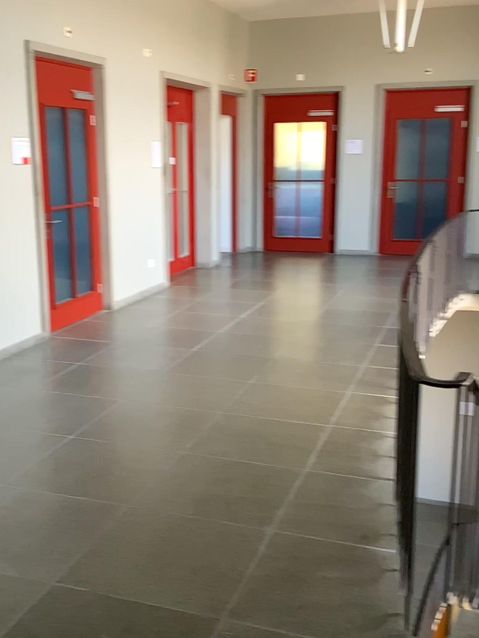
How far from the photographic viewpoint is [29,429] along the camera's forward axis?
14.6ft

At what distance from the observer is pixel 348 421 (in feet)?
15.3

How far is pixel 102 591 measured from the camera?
2.87m

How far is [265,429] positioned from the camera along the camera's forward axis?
4.52 meters

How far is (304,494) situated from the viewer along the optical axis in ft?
12.2

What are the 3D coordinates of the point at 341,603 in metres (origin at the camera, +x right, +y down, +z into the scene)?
(0.37, 1.02, 2.83)

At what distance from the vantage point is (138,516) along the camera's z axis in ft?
11.4

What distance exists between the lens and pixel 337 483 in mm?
3836

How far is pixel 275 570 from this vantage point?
3048 mm

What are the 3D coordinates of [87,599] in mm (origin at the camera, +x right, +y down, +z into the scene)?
(-555, 1024, 2823)

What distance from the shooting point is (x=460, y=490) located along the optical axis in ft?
10.4

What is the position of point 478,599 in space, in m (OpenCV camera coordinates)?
(1.02, 1.20, 3.40)
